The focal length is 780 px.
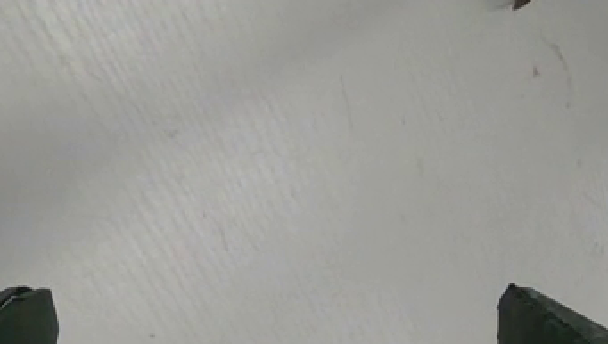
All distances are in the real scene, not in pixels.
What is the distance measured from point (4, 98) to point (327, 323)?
0.167m

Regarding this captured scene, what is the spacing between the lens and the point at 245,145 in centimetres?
30.7

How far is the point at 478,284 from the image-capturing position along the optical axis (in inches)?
15.12

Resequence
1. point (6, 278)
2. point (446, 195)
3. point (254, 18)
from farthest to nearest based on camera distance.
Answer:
point (446, 195) > point (254, 18) > point (6, 278)

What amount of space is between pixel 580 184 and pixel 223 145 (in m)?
0.202

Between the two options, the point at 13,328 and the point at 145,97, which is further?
the point at 145,97

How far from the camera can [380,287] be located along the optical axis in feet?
1.165

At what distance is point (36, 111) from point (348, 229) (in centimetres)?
14.1

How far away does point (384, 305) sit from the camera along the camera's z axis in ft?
1.175

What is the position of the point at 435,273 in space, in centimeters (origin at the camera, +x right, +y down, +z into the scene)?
(6.3, 4.9, 37.0)

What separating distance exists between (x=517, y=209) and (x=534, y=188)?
0.045 feet

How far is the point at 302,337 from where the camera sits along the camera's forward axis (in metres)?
0.340

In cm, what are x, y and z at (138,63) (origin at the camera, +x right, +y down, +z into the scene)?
(-6.0, -3.9, 28.0)

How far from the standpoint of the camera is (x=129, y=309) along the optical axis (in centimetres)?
29.7

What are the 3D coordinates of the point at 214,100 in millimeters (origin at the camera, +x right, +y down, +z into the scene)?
(-34, -27, 297)

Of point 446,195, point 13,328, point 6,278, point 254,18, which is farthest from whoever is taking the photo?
point 446,195

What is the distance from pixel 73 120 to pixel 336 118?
0.108 meters

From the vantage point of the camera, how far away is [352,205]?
337mm

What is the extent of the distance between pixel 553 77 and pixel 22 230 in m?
0.254

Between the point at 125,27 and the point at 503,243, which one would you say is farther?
the point at 503,243

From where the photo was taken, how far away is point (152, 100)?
0.285m

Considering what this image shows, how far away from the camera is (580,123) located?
39.4cm
